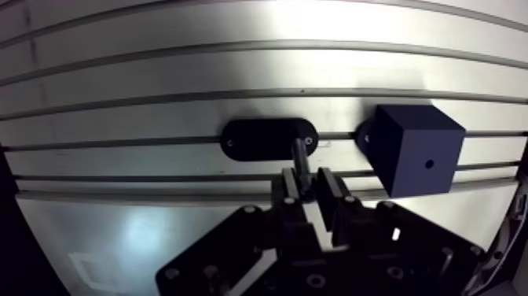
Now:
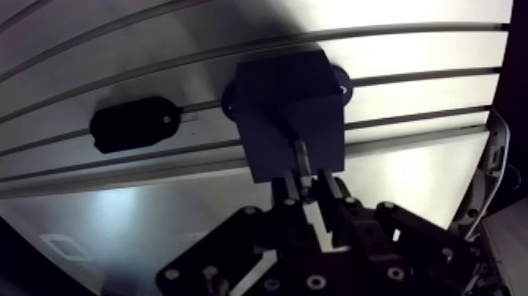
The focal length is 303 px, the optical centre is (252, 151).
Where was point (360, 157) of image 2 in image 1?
[434, 197]
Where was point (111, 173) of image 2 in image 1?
[209, 191]
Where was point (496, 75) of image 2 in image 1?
[525, 138]
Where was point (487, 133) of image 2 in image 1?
[516, 183]
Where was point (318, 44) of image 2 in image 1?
[431, 101]
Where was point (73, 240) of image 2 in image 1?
[114, 265]
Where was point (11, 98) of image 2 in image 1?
[124, 84]
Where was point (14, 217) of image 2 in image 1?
[45, 226]
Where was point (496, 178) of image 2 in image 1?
[519, 221]
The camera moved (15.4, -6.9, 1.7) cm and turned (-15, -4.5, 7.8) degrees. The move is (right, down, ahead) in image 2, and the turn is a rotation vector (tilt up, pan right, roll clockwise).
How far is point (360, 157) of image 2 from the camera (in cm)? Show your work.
Same point in image 1: (434, 197)
Lens distortion: too large to triangulate
Depth by eye ≈ 30.7 cm
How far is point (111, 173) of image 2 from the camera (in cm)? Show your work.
Same point in image 1: (209, 191)
Lens distortion: too large to triangulate
Depth by eye ≈ 34.6 cm
